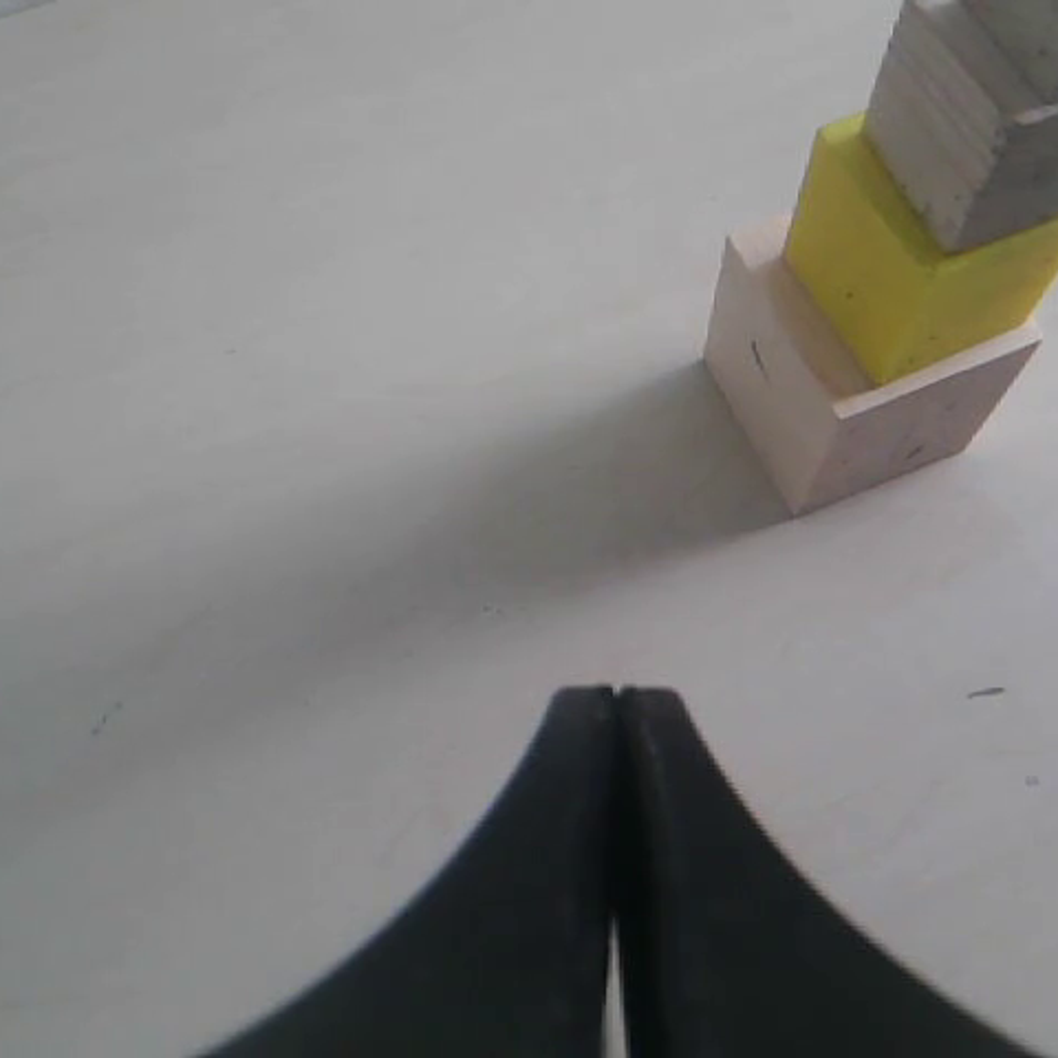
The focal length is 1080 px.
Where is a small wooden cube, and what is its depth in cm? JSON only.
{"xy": [832, 435], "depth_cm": 35.8}
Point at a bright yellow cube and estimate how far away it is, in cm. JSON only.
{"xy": [907, 303], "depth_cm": 31.3}
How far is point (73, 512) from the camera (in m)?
0.407
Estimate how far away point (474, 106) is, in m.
0.507
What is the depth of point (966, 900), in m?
0.357
